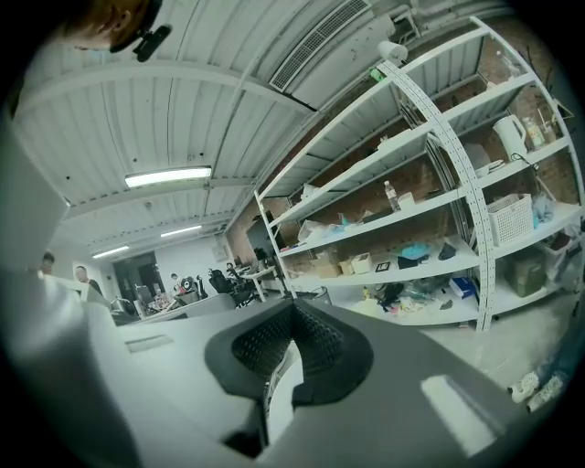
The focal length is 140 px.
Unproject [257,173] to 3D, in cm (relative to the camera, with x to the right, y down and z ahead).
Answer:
(-85.7, -133.9, 292.6)

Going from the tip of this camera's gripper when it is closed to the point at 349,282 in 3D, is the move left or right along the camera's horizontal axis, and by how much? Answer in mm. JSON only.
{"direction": "right", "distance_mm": 475}

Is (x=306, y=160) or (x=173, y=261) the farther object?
(x=173, y=261)

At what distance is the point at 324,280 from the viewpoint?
1.375m

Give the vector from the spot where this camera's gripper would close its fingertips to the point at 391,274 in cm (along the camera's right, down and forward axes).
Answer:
(71.8, 25.8, 77.8)

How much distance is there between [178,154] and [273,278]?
120.64 inches

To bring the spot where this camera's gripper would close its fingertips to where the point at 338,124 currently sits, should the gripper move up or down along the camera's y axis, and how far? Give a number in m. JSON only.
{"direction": "up", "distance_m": 0.927}

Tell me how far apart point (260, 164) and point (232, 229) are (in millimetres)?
2865

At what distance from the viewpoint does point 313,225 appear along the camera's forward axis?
1460mm

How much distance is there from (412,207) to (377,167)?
0.566 metres

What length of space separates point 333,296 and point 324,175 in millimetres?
1599

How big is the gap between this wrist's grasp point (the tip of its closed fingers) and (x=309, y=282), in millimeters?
1512

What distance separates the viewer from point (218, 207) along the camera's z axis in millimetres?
3827

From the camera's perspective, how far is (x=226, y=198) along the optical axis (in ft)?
11.580

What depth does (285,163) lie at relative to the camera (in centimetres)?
219.3

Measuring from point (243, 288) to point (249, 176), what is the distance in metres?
2.548

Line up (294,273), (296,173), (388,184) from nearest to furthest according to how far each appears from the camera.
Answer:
(388,184)
(296,173)
(294,273)

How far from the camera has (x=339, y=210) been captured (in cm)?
169.8

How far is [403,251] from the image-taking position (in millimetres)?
856

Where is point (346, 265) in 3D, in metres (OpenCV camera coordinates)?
(0.468, 0.300, 1.203)

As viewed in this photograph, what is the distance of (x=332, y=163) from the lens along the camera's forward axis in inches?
61.03

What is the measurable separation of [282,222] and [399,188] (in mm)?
1467

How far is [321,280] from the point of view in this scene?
1416 mm

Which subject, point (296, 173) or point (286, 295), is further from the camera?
point (286, 295)

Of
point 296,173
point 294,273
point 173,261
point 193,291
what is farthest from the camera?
point 173,261

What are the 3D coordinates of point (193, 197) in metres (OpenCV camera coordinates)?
(-2.418, -0.824, 2.807)

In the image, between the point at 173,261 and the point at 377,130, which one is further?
the point at 173,261
